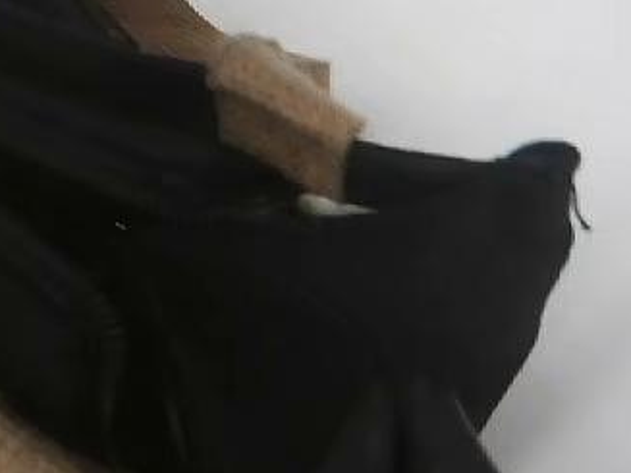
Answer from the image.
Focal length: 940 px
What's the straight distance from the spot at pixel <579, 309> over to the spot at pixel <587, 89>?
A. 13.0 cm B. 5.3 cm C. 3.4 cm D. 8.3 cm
D
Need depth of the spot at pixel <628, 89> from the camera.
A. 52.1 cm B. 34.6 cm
B
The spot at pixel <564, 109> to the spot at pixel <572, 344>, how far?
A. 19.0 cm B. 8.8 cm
B
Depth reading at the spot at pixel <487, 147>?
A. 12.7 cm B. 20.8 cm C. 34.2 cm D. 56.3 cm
C
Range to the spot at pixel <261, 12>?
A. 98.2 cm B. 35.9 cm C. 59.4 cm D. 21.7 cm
B
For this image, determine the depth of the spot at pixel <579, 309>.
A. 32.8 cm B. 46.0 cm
A
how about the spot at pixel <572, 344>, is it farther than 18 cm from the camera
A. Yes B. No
A
